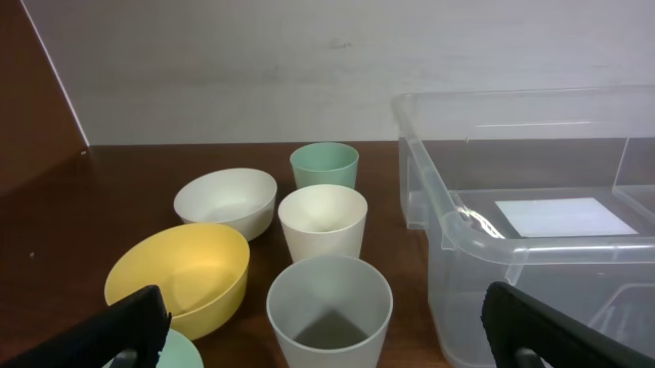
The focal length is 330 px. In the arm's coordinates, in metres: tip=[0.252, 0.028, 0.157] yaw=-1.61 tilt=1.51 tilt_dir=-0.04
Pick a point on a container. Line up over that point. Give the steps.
Container: at (528, 163)
Where the gripper would land: below the picture
Offset right in the picture ≈ 0.251 m
Offset up in the picture ≈ 0.315 m
Picture right, in the arm's axes = (cos(yaw), sin(yaw)) = (cos(-1.61), sin(-1.61)) = (-0.039, -0.999)
Picture up, in the arm's axes = (-sin(yaw), cos(yaw)) = (0.999, -0.039)
Move = offset right × picture right + offset up × picture up = 0.251 × (-0.039, -0.999) + 0.315 × (0.999, -0.039) = (0.305, -0.263) m
New position = tip + move = (0.252, 0.028) + (0.305, -0.263) = (0.557, -0.235) m
Distance to move = √(0.305² + (-0.263)²) = 0.403 m
Already lined up (within 0.02 m)? 0.403 ≥ 0.02, so no
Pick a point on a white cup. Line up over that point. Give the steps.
White cup: at (321, 211)
Where the gripper would land: below the picture
Offset right in the picture ≈ -0.011 m
Offset up in the picture ≈ 0.208 m
Picture right, in the arm's axes = (cos(yaw), sin(yaw)) = (cos(-1.61), sin(-1.61)) = (-0.039, -0.999)
Picture up, in the arm's axes = (-sin(yaw), cos(yaw)) = (0.999, -0.039)
Move = offset right × picture right + offset up × picture up = -0.011 × (-0.039, -0.999) + 0.208 × (0.999, -0.039) = (0.208, 0.003) m
New position = tip + move = (0.252, 0.028) + (0.208, 0.003) = (0.460, 0.031) m
Distance to move = √(0.208² + 0.003²) = 0.208 m
Already lined up (within 0.02 m)? 0.208 ≥ 0.02, so no
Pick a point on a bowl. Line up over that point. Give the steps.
Bowl: at (191, 259)
Where the gripper would land: below the picture
Offset right in the picture ≈ -0.149 m
Offset up in the picture ≈ 0.192 m
Picture right, in the arm's axes = (cos(yaw), sin(yaw)) = (cos(-1.61), sin(-1.61)) = (-0.039, -0.999)
Picture up, in the arm's axes = (-sin(yaw), cos(yaw)) = (0.999, -0.039)
Move = offset right × picture right + offset up × picture up = -0.149 × (-0.039, -0.999) + 0.192 × (0.999, -0.039) = (0.198, 0.141) m
New position = tip + move = (0.252, 0.028) + (0.198, 0.141) = (0.450, 0.169) m
Distance to move = √(0.198² + 0.141²) = 0.243 m
Already lined up (within 0.02 m)? 0.243 ≥ 0.02, so no
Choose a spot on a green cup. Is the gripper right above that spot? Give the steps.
Green cup: at (323, 162)
Where the gripper would land: below the picture
Offset right in the picture ≈ -0.011 m
Offset up in the picture ≈ 0.304 m
Picture right, in the arm's axes = (cos(yaw), sin(yaw)) = (cos(-1.61), sin(-1.61)) = (-0.039, -0.999)
Picture up, in the arm's axes = (-sin(yaw), cos(yaw)) = (0.999, -0.039)
Move = offset right × picture right + offset up × picture up = -0.011 × (-0.039, -0.999) + 0.304 × (0.999, -0.039) = (0.304, -0.001) m
New position = tip + move = (0.252, 0.028) + (0.304, -0.001) = (0.556, 0.027) m
Distance to move = √(0.304² + (-0.001)²) = 0.304 m
Lined up (within 0.02 m)? 0.304 ≥ 0.02, so no
